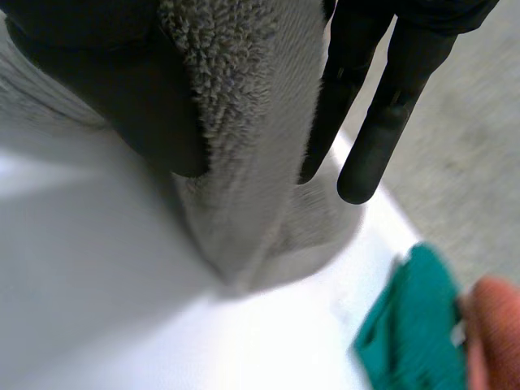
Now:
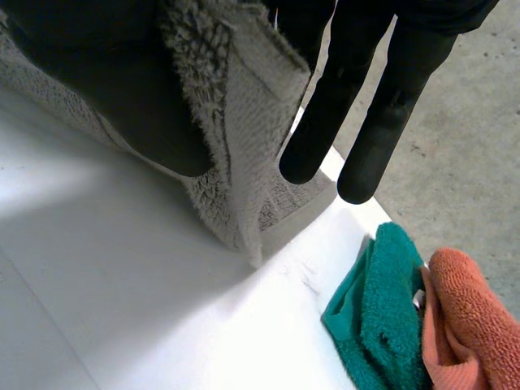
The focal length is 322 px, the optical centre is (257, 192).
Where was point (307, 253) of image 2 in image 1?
[336, 272]
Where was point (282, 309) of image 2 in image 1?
[310, 335]
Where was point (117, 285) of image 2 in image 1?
[133, 300]
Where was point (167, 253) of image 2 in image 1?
[190, 266]
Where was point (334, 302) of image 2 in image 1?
[364, 330]
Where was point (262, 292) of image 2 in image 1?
[289, 315]
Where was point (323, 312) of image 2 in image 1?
[353, 340]
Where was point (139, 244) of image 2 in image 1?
[160, 255]
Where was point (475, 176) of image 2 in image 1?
[516, 200]
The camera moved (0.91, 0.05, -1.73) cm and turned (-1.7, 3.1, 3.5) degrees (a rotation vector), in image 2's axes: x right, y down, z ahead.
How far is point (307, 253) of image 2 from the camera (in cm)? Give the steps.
In image 1: (336, 272)
Lens distortion: small
Corrected for the turn = (336, 272) rotated by (1.7, -3.1, -3.5) degrees = (322, 257)
Disparity in x = 322 - 307 = 15 px
Pixels from centre = 322 - 257 = 65 px
Depth = (focal length * move right - pixels from centre * move ahead) / disparity = (322 * 0.91 - 65 * (-1.73)) / 15 = (293.02 - (-112.45)) / 15 = 405.47 / 15 = 27.0 cm
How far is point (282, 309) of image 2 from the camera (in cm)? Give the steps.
In image 1: (310, 335)
Lens distortion: small
Corrected for the turn = (310, 335) rotated by (1.7, -3.1, -3.5) degrees = (300, 320)
Disparity in x = 300 - 282 = 18 px
Pixels from centre = 300 - 257 = 43 px
Depth = (focal length * move right - pixels from centre * move ahead) / disparity = (322 * 0.91 - 43 * (-1.73)) / 18 = (293.02 - (-74.39)) / 18 = 367.41 / 18 = 20.4 cm
